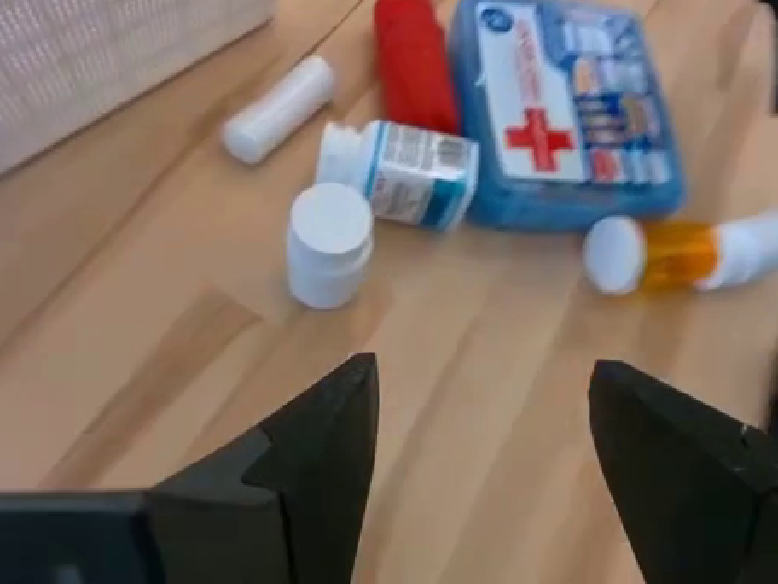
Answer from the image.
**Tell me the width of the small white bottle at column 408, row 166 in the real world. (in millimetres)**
Probably around 51mm.

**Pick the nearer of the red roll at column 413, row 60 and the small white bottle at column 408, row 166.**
The small white bottle is the nearer one.

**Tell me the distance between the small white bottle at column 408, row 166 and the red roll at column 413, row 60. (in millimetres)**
Straight line: 94mm.

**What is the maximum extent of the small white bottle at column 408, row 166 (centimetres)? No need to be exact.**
About 9cm, I think.

